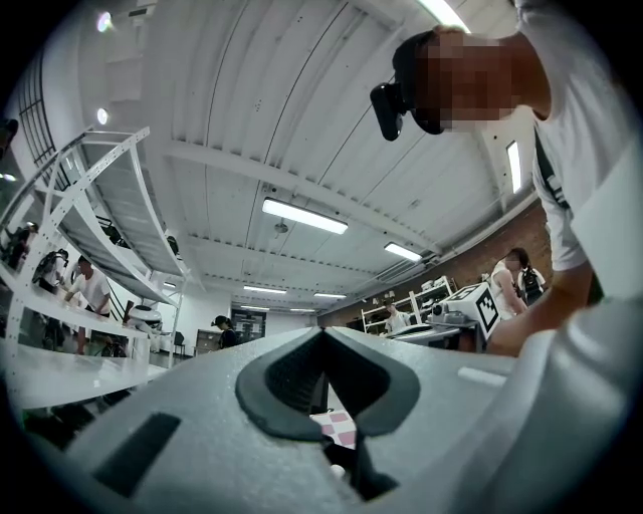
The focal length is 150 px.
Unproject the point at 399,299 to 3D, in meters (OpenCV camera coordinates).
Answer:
(2.505, 1.475, 4.528)

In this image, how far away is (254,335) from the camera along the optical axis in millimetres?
4371

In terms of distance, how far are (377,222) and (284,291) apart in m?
3.245

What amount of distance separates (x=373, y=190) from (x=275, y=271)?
3.054 metres

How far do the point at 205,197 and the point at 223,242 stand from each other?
117.2 cm

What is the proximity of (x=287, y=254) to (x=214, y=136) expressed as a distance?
101.74 inches

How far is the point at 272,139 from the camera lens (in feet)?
4.550

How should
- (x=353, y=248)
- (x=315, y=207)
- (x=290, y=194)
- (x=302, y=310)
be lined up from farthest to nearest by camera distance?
(x=302, y=310)
(x=353, y=248)
(x=315, y=207)
(x=290, y=194)

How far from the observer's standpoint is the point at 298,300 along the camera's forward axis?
16.031ft

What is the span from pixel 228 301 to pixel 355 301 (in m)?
4.407

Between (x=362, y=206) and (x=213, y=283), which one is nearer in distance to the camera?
(x=362, y=206)

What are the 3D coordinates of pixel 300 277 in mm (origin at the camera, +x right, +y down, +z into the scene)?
(-612, 660, 4267)

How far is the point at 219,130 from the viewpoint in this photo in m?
1.177

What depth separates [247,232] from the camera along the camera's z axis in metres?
2.662

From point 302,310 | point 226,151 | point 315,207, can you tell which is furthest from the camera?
point 302,310

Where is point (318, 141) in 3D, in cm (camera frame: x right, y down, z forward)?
(-3.8, -127.2, 146.6)

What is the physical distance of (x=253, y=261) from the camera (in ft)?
11.525

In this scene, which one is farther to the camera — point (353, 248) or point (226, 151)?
point (353, 248)

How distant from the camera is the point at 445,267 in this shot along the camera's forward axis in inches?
141.18

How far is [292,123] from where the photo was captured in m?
1.277

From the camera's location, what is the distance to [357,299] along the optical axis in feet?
16.645

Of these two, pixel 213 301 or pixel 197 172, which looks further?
pixel 213 301

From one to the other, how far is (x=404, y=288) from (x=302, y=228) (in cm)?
385.4
